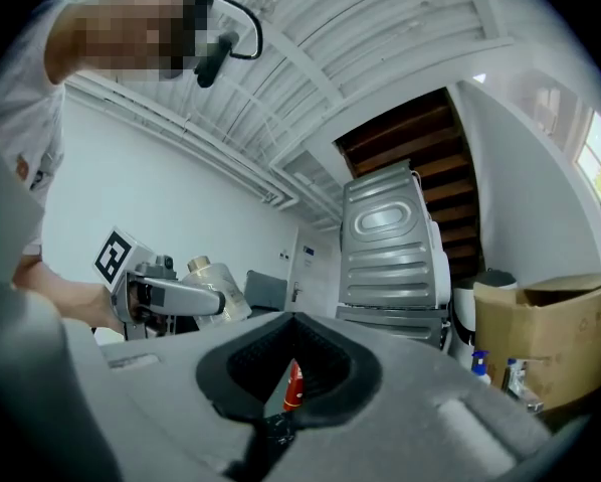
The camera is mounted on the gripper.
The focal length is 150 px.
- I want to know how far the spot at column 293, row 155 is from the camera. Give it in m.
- 1.64 m
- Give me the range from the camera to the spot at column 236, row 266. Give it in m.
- 1.91 m
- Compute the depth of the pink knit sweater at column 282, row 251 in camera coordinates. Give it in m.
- No pink knit sweater in view, so I can't say.
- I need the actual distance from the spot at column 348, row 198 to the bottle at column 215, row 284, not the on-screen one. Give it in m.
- 1.01 m
